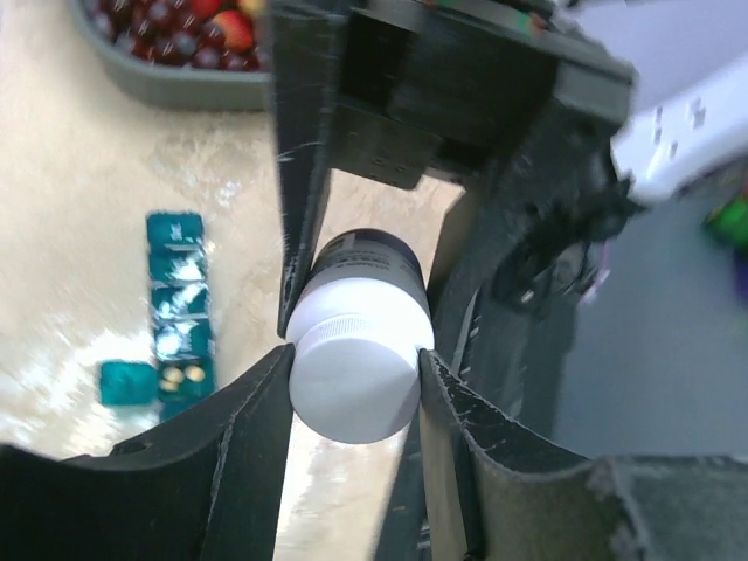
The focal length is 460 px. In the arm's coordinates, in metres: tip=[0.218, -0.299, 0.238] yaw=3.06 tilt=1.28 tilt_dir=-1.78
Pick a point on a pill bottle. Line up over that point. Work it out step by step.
Pill bottle: pixel (359, 324)
Going straight down, the gripper lands at: (356, 359)
Error right in the image: about -0.006 m
Error up in the image: about 0.005 m
Image right, in the arm's axes = (cos(yaw), sin(yaw)) = (cos(3.06), sin(3.06)) = (-0.997, 0.082)
Image up, in the arm's axes = (-sin(yaw), cos(yaw)) = (-0.082, -0.997)
Move = error right * image right + error up * image up = -0.006 * (-0.997, 0.082) + 0.005 * (-0.082, -0.997) = (0.006, -0.005) m
New position = tip + move = (0.218, -0.299) + (0.006, -0.005) = (0.224, -0.304) m
Length of the move = sqrt(0.006^2 + (-0.005)^2) = 0.008 m
Lined up to begin with (within 0.02 m)? 0.008 < 0.02, so yes
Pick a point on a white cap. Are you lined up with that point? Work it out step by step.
White cap: pixel (354, 388)
Going straight down, the gripper lands at: (356, 359)
Error right in the image: about -0.005 m
Error up in the image: about -0.011 m
Image right, in the arm's axes = (cos(yaw), sin(yaw)) = (cos(3.06), sin(3.06)) = (-0.997, 0.082)
Image up, in the arm's axes = (-sin(yaw), cos(yaw)) = (-0.082, -0.997)
Move = error right * image right + error up * image up = -0.005 * (-0.997, 0.082) + (-0.011) * (-0.082, -0.997) = (0.006, 0.011) m
New position = tip + move = (0.218, -0.299) + (0.006, 0.011) = (0.224, -0.288) m
Length of the move = sqrt(0.006^2 + 0.011^2) = 0.013 m
Lined up (within 0.02 m)? 0.013 < 0.02, so yes
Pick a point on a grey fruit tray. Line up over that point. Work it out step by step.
Grey fruit tray: pixel (161, 87)
Going straight down, the gripper lands at: (356, 359)
Error right in the image: about -0.105 m
Error up in the image: about 0.249 m
Image right, in the arm's axes = (cos(yaw), sin(yaw)) = (cos(3.06), sin(3.06)) = (-0.997, 0.082)
Image up, in the arm's axes = (-sin(yaw), cos(yaw)) = (-0.082, -0.997)
Move = error right * image right + error up * image up = -0.105 * (-0.997, 0.082) + 0.249 * (-0.082, -0.997) = (0.084, -0.257) m
New position = tip + move = (0.218, -0.299) + (0.084, -0.257) = (0.302, -0.556) m
Length of the move = sqrt(0.084^2 + (-0.257)^2) = 0.270 m
Lined up to begin with (within 0.02 m)? 0.270 >= 0.02, so no
